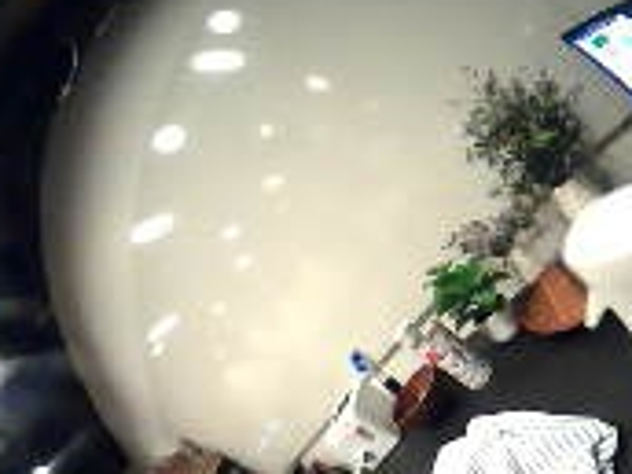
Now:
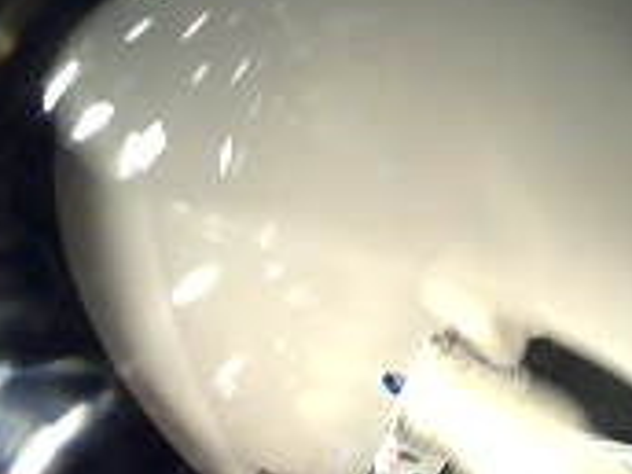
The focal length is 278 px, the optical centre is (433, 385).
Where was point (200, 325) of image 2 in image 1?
[157, 269]
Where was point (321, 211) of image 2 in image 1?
[326, 184]
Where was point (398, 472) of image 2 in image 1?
[348, 448]
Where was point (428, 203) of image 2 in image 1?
[429, 205]
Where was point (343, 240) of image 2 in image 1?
[339, 216]
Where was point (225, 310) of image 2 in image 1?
[192, 259]
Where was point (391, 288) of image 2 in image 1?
[372, 271]
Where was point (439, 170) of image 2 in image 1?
[447, 179]
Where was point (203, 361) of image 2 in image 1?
[150, 310]
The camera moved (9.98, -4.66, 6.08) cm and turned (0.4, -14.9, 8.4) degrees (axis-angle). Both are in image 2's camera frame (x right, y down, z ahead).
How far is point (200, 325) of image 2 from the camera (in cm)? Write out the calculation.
In image 1: (157, 269)
Lens distortion: too large to triangulate
Depth by eye ≈ 107.7 cm
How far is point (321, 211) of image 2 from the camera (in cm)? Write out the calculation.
In image 1: (326, 184)
Lens distortion: too large to triangulate
Depth by eye ≈ 62.8 cm
